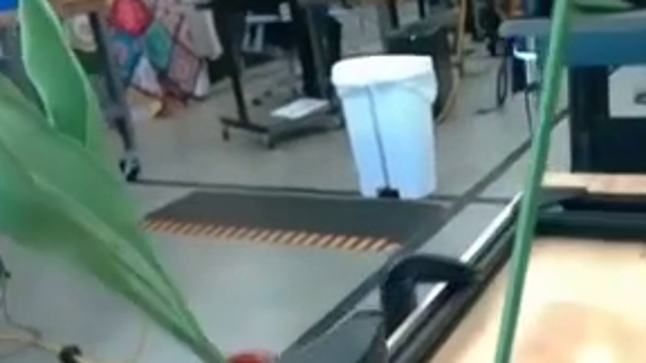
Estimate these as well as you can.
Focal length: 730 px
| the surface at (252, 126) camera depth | 14.5 ft |
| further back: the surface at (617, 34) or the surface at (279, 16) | The surface at (279, 16) |
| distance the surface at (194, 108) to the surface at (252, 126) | 3.9 ft |
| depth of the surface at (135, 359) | 7.5 ft |
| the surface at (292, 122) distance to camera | 14.3 ft |
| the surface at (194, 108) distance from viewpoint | 18.0 ft |
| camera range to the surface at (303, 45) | 14.7 ft |
